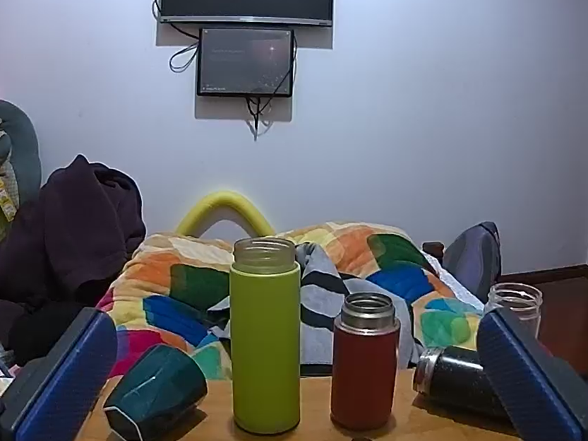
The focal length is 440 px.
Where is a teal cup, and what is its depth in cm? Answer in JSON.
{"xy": [150, 399], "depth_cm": 33.2}
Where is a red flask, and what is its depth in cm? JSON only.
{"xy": [366, 329], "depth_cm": 36.4}
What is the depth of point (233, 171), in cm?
191.9
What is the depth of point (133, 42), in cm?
175.3
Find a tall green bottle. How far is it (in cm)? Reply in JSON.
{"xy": [264, 272], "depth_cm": 35.2}
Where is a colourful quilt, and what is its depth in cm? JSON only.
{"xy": [174, 278], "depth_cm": 91.1}
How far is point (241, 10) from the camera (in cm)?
173.8
